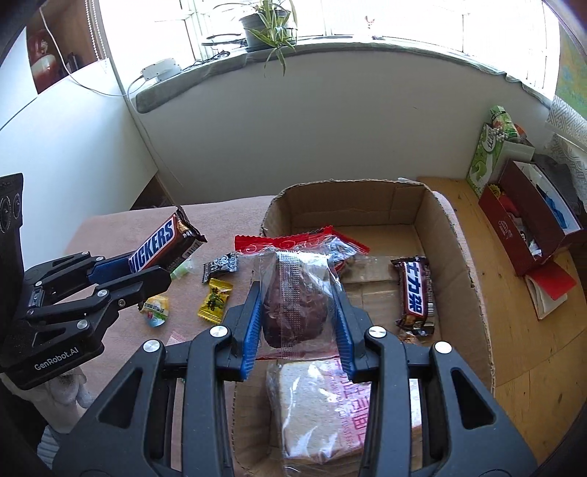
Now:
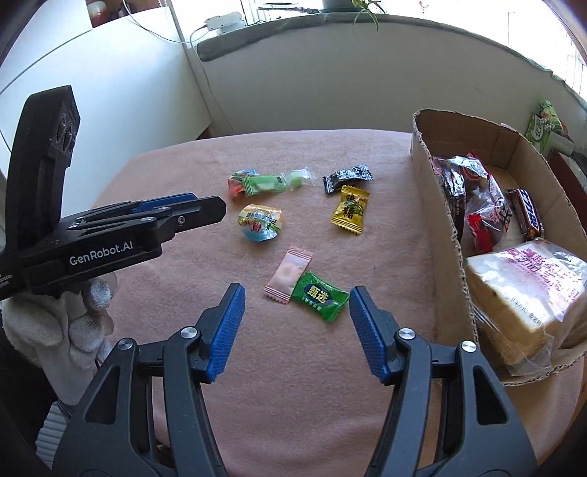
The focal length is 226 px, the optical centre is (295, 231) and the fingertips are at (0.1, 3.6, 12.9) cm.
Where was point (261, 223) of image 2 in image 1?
[152, 312]
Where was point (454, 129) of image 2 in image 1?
[334, 198]
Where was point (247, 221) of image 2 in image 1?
[144, 311]
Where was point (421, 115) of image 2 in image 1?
[288, 194]
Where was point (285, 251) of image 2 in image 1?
[170, 335]
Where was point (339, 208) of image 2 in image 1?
[205, 301]
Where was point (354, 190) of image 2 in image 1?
[219, 283]
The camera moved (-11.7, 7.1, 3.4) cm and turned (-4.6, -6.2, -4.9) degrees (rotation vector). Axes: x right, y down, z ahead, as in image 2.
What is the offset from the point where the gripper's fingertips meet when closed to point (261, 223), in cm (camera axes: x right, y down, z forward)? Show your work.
Same point in image 1: (152, 312)
Lens distortion: too large to triangulate
Depth: about 19.9 cm
Right of the camera = (x - centre x) * depth / focal length = (261 - 295) * 19.9 / 226 = -3.0 cm
Down from the camera = (y - centre y) * depth / focal length = (223 - 231) * 19.9 / 226 = -0.7 cm
Offset = (right, down, depth) - fingertips = (-3.0, -0.7, 19.9) - (0.1, 3.6, 12.9) = (-3.1, -4.3, 7.0) cm
Between the fingers? no
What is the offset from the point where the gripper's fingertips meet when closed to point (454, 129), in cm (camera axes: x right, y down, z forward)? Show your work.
Same point in image 1: (334, 198)
Lens distortion: too large to triangulate
Depth: about 19.8 cm
Right of the camera: about 18.8 cm
Down from the camera: about -12.0 cm
Offset = (right, down, depth) - fingertips = (18.8, -12.0, 19.8) - (0.1, 3.6, 12.9) = (18.7, -15.6, 6.9) cm
Between the fingers? no
